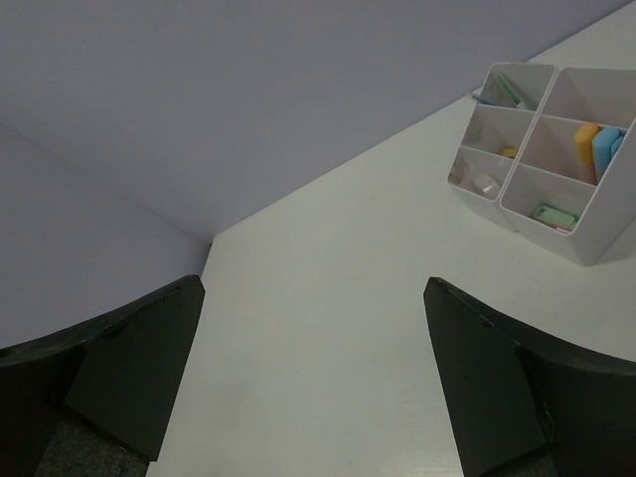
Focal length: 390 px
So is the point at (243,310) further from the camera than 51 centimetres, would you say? yep
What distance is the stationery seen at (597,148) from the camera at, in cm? about 35.6 centimetres
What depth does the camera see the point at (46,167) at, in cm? about 90.7 centimetres
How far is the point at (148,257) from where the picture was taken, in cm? about 102.6 centimetres
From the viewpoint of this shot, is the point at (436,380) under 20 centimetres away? nope
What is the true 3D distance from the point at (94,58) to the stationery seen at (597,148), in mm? about 798 millimetres
